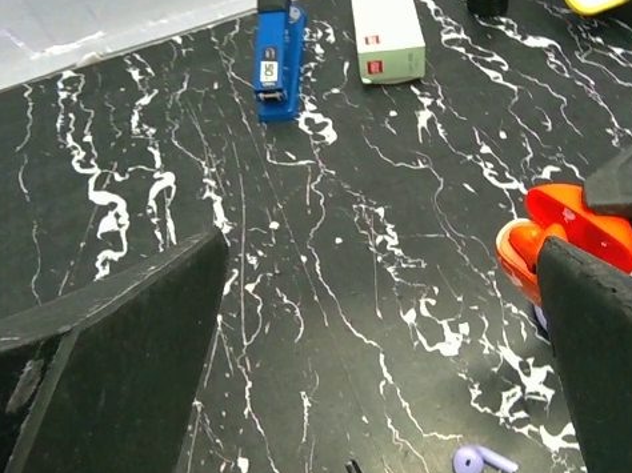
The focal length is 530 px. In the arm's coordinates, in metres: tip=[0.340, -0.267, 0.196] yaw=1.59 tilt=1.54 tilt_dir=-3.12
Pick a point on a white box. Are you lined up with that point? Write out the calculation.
White box: at (390, 41)
Where the gripper would land if lowered straight down: (392, 418)
Gap right in the image ~ -0.001 m
Gap up in the image ~ 0.279 m
Image right, in the arm's axes = (cos(yaw), sin(yaw)) = (cos(1.59), sin(1.59)) = (-0.019, 1.000)
Image up, in the arm's axes = (-sin(yaw), cos(yaw)) = (-1.000, -0.019)
Move = gap right * image right + gap up * image up = -0.001 * (-0.019, 1.000) + 0.279 * (-1.000, -0.019) = (-0.279, -0.006) m
Target = tip + move = (0.340, -0.267) + (-0.279, -0.006) = (0.061, -0.273) m
Distance to move = sqrt((-0.279)**2 + (-0.006)**2) = 0.279 m
Lined up (within 0.02 m)? 0.279 >= 0.02, so no
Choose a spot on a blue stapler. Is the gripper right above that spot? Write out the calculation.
Blue stapler: at (278, 72)
Where the gripper would land if lowered straight down: (392, 418)
Gap right in the image ~ -0.090 m
Gap up in the image ~ 0.249 m
Image right, in the arm's axes = (cos(yaw), sin(yaw)) = (cos(1.59), sin(1.59)) = (-0.019, 1.000)
Image up, in the arm's axes = (-sin(yaw), cos(yaw)) = (-1.000, -0.019)
Move = gap right * image right + gap up * image up = -0.090 * (-0.019, 1.000) + 0.249 * (-1.000, -0.019) = (-0.247, -0.095) m
Target = tip + move = (0.340, -0.267) + (-0.247, -0.095) = (0.093, -0.362) m
Distance to move = sqrt((-0.247)**2 + (-0.095)**2) = 0.265 m
Lined up (within 0.02 m)? 0.265 >= 0.02, so no
